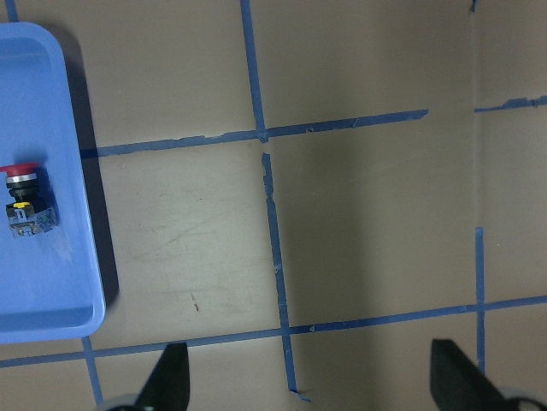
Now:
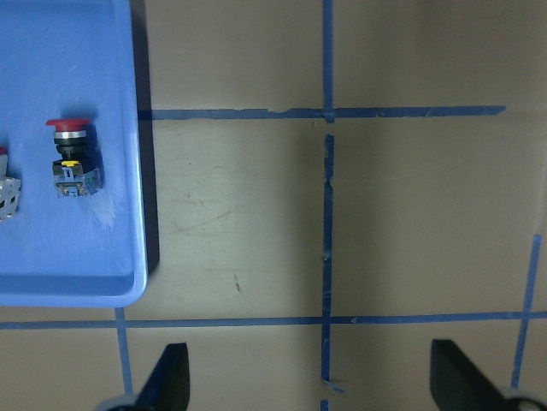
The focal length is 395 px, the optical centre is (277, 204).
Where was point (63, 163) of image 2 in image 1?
[15, 206]
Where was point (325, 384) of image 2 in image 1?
[293, 395]
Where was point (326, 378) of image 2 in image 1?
[294, 390]
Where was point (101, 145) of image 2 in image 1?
[53, 185]
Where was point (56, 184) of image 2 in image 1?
[11, 226]
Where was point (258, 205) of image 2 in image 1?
[206, 227]
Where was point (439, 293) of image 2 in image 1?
[392, 294]
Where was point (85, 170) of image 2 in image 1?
[36, 210]
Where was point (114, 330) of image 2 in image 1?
[83, 361]
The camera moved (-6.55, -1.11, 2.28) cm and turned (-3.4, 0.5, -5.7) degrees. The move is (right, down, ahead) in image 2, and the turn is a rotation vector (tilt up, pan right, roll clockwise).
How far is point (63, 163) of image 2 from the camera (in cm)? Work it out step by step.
Match in image 1: (15, 206)
Lens distortion: small
With the camera's turn undone = (15, 206) rotated by (3.4, -0.5, 5.7) degrees = (11, 156)
Shift in x = 11 − 63 = -52 px
Pixels from centre = 11 − 277 = -266 px
Depth = (focal length × move right − pixels from centre × move ahead) ÷ shift = (395 × (-6.55) − (-266) × 2.28) ÷ (-52) = (-2587.25 − (-606.48)) ÷ (-52) = -1980.77 ÷ (-52) = 38.1 cm
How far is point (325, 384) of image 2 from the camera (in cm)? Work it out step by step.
Match in image 1: (293, 395)
Lens distortion: small
With the camera's turn undone = (293, 395) rotated by (3.4, -0.5, 5.7) degrees = (272, 367)
Shift in x = 272 − 325 = -53 px
Pixels from centre = 272 − 277 = -5 px
Depth = (focal length × move right − pixels from centre × move ahead) ÷ shift = (395 × (-6.55) − (-5) × 2.28) ÷ (-53) = (-2587.25 − (-11.4)) ÷ (-53) = -2575.85 ÷ (-53) = 48.6 cm
